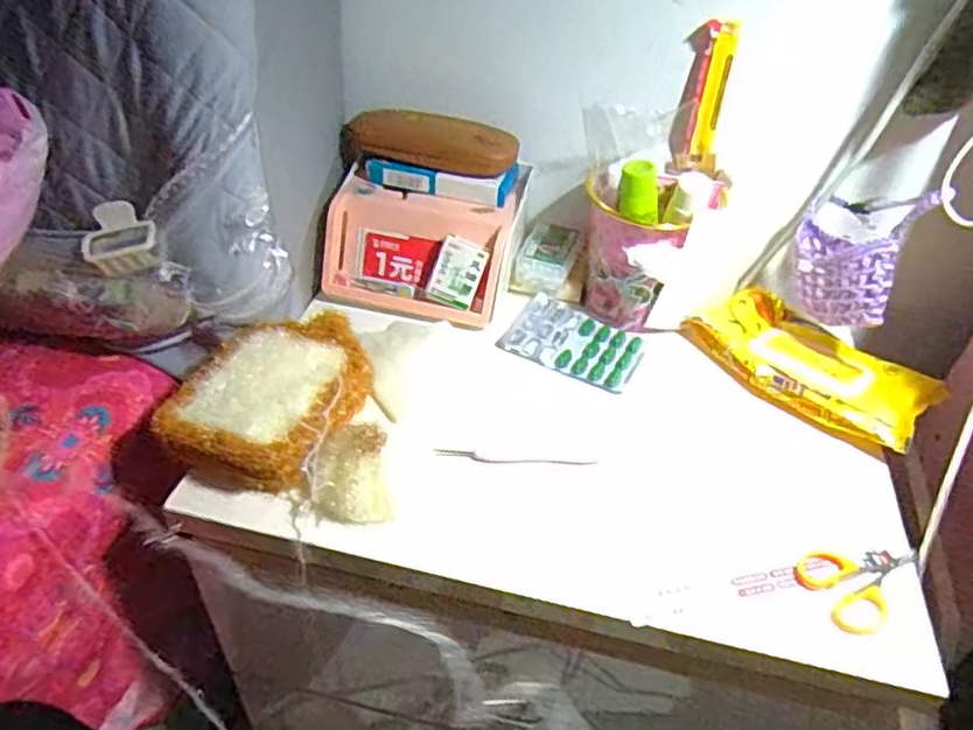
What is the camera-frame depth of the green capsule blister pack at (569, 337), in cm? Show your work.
Opposite edges: (515, 318), (637, 368)
Physical span across the line of sight ≈ 11.8 cm
Apparent span = √((637 − 515)² + (368 − 318)²) = 132 px
Focal length ≈ 700 px
Distance from the camera = focal length × physical span ÷ apparent span = 700 × 11.8 ÷ 132 = 62.6 cm
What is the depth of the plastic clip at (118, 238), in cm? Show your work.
Opposite edges: (80, 241), (157, 241)
Physical span across the line of sight ≈ 5.4 cm
Apparent span = 157 − 80 = 77 px
Distance from the camera = focal length × physical span ÷ apparent span = 700 × 5.4 ÷ 77 = 49.1 cm
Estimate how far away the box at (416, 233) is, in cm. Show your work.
Opposite edges: (322, 248), (517, 248)
Physical span across the line of sight ≈ 18.3 cm
Apparent span = 517 − 322 = 195 px
Distance from the camera = focal length × physical span ÷ apparent span = 700 × 18.3 ÷ 195 = 65.7 cm
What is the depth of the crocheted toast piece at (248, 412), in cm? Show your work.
Opposite edges: (195, 474), (349, 320)
Physical span across the line of sight ≈ 16.3 cm
Apparent span = √((349 − 195)² + (474 − 320)²) = 218 px
Distance from the camera = focal length × physical span ÷ apparent span = 700 × 16.3 ÷ 218 = 52.3 cm
